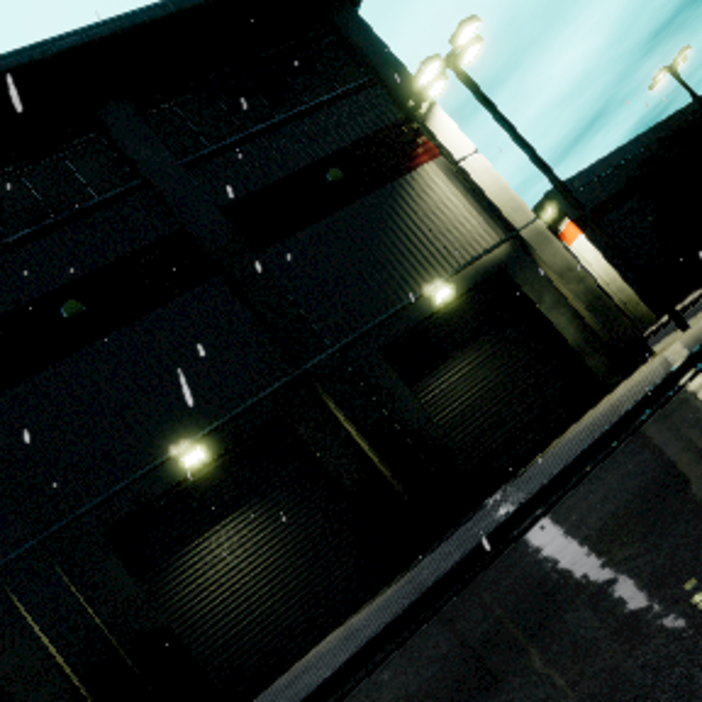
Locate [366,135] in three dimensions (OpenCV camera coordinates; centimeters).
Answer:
(31, -548, 2272)

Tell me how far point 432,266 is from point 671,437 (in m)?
12.0

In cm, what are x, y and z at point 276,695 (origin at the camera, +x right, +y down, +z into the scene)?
(-116, 548, 1155)

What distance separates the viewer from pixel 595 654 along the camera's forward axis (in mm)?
4452

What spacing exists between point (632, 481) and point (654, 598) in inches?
172

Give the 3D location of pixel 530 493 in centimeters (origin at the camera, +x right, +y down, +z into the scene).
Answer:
(275, 227, 1219)

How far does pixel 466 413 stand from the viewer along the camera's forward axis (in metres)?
19.7

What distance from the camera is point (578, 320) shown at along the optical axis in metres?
22.2

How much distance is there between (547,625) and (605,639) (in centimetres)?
122

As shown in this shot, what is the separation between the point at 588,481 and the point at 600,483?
3.30 feet

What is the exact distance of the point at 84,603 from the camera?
1352cm

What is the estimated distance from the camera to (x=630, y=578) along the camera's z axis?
17.8ft

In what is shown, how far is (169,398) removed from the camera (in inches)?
652

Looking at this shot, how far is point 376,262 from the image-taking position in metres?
20.6

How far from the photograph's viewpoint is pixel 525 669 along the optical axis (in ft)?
16.7

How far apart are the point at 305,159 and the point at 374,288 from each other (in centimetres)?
397

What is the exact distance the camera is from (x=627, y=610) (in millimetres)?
4814

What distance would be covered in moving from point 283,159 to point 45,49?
6.02m
